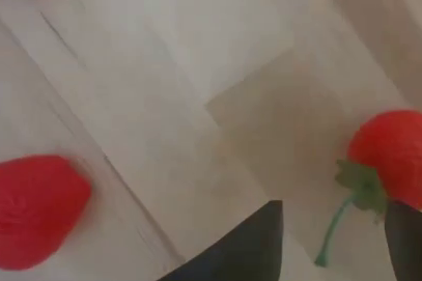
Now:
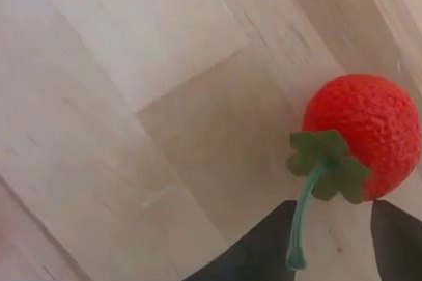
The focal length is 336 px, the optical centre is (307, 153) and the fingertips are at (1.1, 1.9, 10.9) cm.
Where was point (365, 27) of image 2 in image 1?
[398, 25]
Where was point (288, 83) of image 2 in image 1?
[332, 81]
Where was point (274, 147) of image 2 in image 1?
[321, 137]
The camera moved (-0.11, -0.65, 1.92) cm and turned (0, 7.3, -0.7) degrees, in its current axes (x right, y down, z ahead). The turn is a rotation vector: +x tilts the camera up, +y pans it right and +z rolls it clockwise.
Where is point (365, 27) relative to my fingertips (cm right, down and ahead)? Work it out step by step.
Match in image 1: (398, 25)
Lens distortion: small
Corrected for the turn = (398, 25) rotated by (0, -7.3, 0.7) degrees = (355, 29)
Shift in x = 355 − 365 = -10 px
Pixels from centre = 355 − 307 = 48 px
Depth = (focal length × move right − pixels from centre × move ahead) ÷ shift = (336 × (-0.11) − 48 × 1.92) ÷ (-10) = (-36.96 − 92.16) ÷ (-10) = -129.12 ÷ (-10) = 12.9 cm
Right of the camera = (x − centre x) × depth ÷ focal length = (365 − 307) × 12.9 ÷ 336 = 2.2 cm
Down from the camera = (y − centre y) × depth ÷ focal length = (27 − 153) × 12.9 ÷ 336 = -4.8 cm
Offset = (right, down, depth) − fingertips = (2.2, -4.8, 12.9) − (1.1, 1.9, 10.9) = (1.1, -6.7, 2.0) cm
Between the fingers? no
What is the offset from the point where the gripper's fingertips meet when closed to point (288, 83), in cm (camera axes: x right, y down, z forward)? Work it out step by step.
Match in image 1: (332, 81)
Lens distortion: small
Corrected for the turn = (332, 81) rotated by (0, -7.3, 0.7) degrees = (290, 81)
Shift in x = 290 − 288 = 2 px, too small to triangulate
Depth ≈ 11.9 cm
Right of the camera = (x − centre x) × depth ÷ focal length = (288 − 307) × 11.9 ÷ 336 = -0.7 cm
Down from the camera = (y − centre y) × depth ÷ focal length = (83 − 153) × 11.9 ÷ 336 = -2.5 cm
Offset = (right, down, depth) − fingertips = (-0.7, -2.5, 11.9) − (1.1, 1.9, 10.9) = (-1.8, -4.4, 1.0) cm
Between the fingers? no
